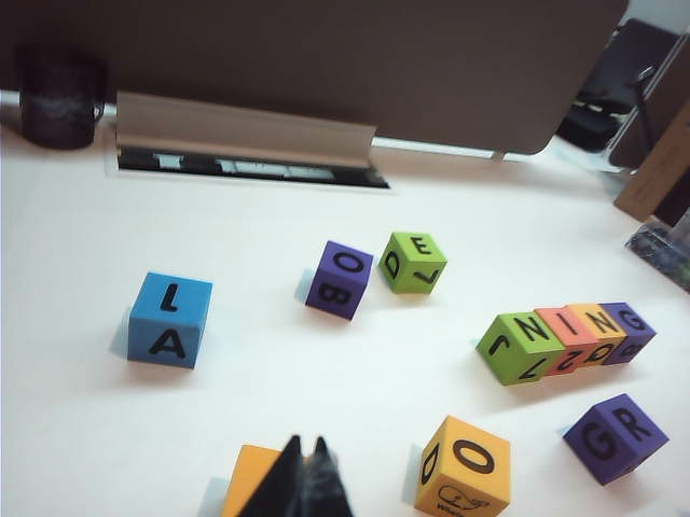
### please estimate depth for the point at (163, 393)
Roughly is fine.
About 15 in.

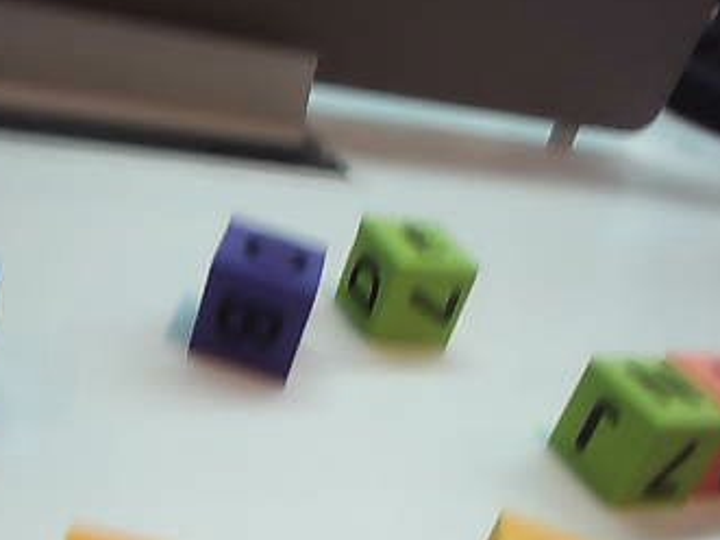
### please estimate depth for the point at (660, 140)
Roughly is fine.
About 47 in.

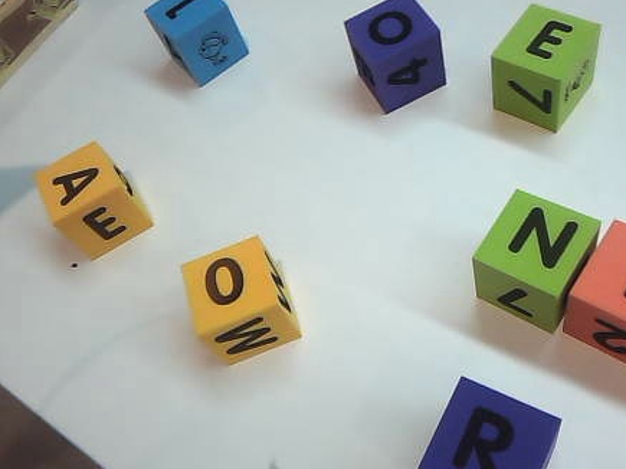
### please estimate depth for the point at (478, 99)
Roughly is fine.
About 18 in.

